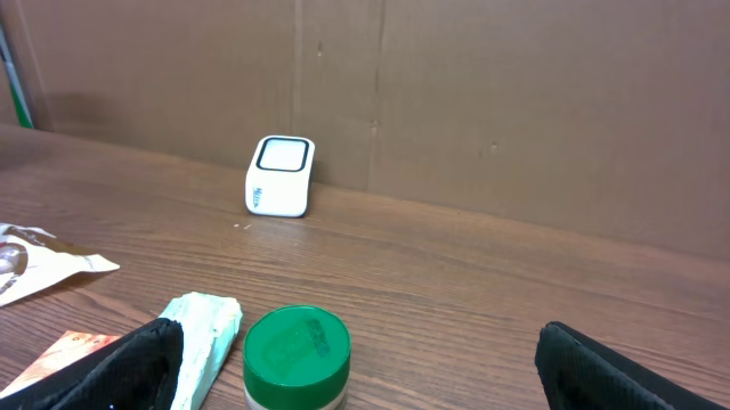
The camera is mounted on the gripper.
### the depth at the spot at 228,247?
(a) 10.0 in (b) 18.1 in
b

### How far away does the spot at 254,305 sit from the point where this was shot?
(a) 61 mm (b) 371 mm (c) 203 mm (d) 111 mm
b

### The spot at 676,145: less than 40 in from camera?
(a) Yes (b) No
a

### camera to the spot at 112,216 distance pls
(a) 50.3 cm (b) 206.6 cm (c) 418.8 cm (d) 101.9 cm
a

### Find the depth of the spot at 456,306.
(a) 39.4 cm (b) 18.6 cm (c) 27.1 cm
a

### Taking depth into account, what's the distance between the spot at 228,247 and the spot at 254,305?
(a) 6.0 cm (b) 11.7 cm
b

